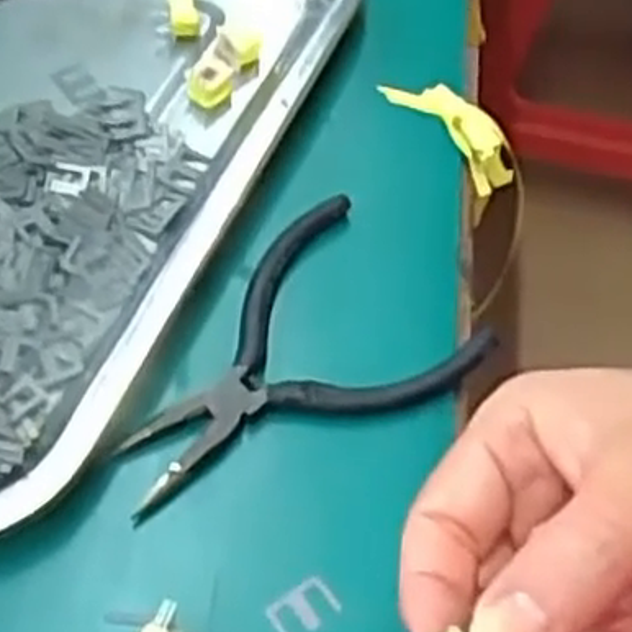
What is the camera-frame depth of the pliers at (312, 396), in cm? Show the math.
Opposite edges: (348, 206), (116, 455)
Real size across the line of sight ≈ 10.7 cm
Apparent size = √((348 - 116)² + (455 - 206)²) = 340 px
Focal length ≈ 1120 px
Depth = focal length · real size / apparent size = 1120 · 10.7 / 340 = 35.2 cm
